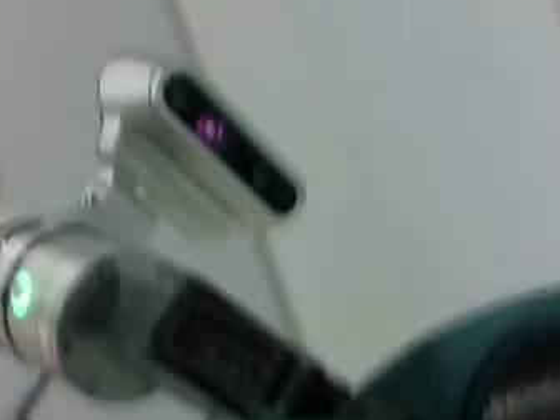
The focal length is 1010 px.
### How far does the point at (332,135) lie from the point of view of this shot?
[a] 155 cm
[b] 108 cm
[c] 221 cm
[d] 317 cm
[b] 108 cm

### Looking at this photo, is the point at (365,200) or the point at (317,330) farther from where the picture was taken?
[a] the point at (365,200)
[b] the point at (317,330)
[b] the point at (317,330)

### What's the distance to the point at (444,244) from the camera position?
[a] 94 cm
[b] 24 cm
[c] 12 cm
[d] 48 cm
[a] 94 cm

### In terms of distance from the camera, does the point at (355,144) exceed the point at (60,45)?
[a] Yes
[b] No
[b] No

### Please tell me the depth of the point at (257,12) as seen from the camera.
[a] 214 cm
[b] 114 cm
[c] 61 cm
[b] 114 cm

